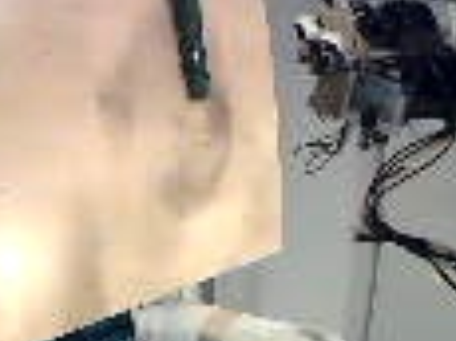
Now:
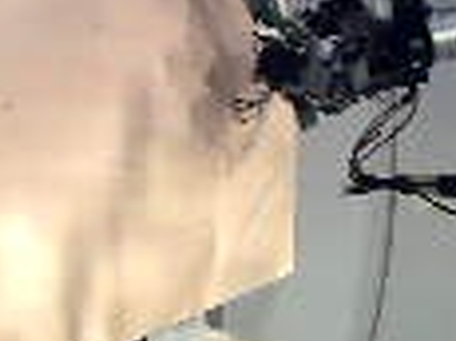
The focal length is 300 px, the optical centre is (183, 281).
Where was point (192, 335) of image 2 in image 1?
[179, 307]
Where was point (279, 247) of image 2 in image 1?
[268, 224]
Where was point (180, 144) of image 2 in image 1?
[159, 124]
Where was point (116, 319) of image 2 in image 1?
[100, 293]
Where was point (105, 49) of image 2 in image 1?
[83, 35]
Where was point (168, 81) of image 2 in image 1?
[145, 64]
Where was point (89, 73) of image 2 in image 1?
[68, 57]
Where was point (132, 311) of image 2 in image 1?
[116, 286]
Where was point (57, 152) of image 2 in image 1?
[38, 129]
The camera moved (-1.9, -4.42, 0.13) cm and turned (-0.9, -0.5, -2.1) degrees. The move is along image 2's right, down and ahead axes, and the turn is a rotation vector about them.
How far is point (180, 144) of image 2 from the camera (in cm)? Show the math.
Match in image 1: (159, 124)
Lens distortion: too large to triangulate
Estimated depth ~ 41.7 cm
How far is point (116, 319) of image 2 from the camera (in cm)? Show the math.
Match in image 1: (100, 293)
Lens distortion: small
Without the rotation = (100, 293) rotated by (0.9, 0.5, 2.1) degrees = (103, 285)
Parallax in y = 285 - 319 = -34 px
Pixels from centre = 285 - 281 = 4 px
Depth = (focal length * move down - pixels from centre * move ahead) / parallax = (300 * (-4.42) - 4 * 0.13) / (-34) = (-1326 - 0.52) / (-34) = -1326.52 / (-34) = 39.0 cm
